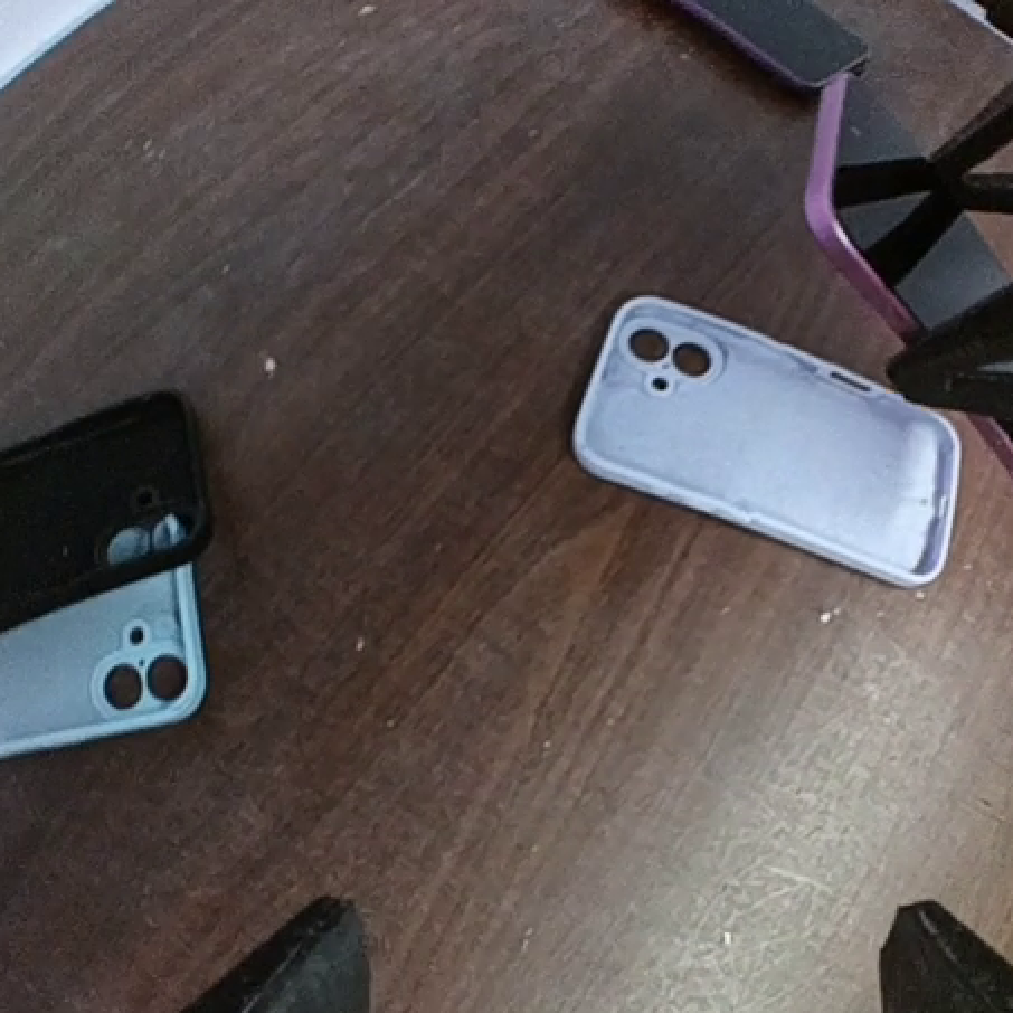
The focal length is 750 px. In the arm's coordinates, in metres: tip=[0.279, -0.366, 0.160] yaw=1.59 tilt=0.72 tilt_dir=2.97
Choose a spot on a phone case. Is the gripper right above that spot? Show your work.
Phone case: pixel (705, 414)
Going straight down, the gripper lands at: (549, 845)
Gap right in the image ≈ 0.054 m
Gap up in the image ≈ 0.155 m
Image right, in the arm's axes = (cos(yaw), sin(yaw)) = (cos(1.59), sin(1.59)) = (-0.019, 1.000)
Image up, in the arm's axes = (-sin(yaw), cos(yaw)) = (-1.000, -0.019)
Move = gap right * image right + gap up * image up = 0.054 * (-0.019, 1.000) + 0.155 * (-1.000, -0.019) = (-0.156, 0.051) m
Target = tip + move = (0.279, -0.366) + (-0.156, 0.051) = (0.123, -0.315) m
Distance to move = sqrt((-0.156)^2 + 0.051^2) = 0.164 m
Lined up (within 0.02 m)? 0.164 >= 0.02, so no
